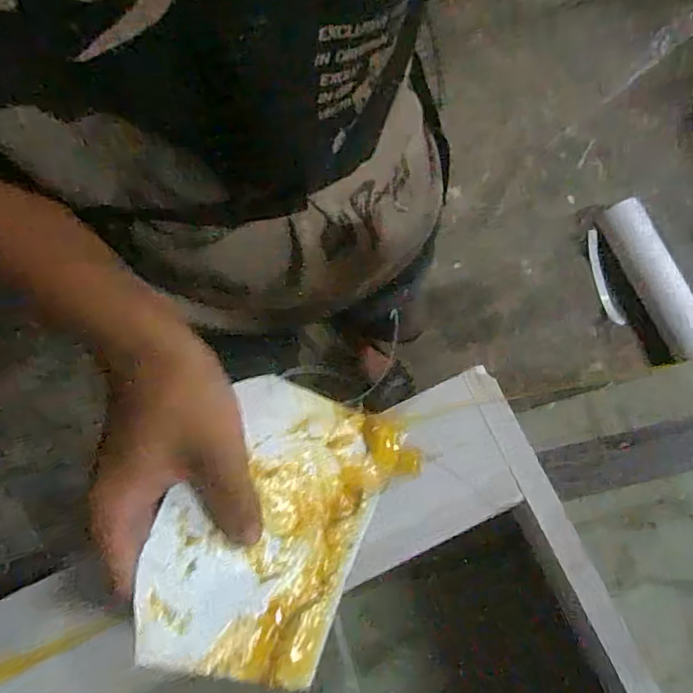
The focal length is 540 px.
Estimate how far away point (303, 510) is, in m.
0.29
